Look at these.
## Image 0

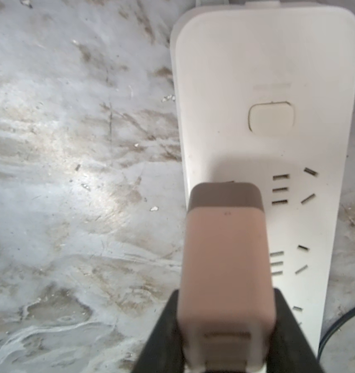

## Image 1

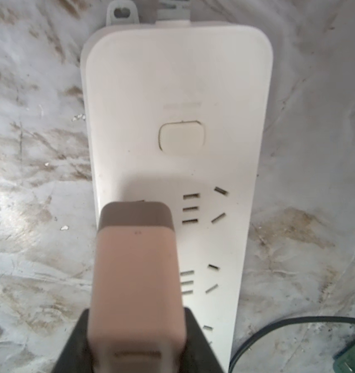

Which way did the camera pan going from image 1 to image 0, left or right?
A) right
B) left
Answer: B)
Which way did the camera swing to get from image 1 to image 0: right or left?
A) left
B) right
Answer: A)
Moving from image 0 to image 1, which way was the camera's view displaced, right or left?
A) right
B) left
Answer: A)
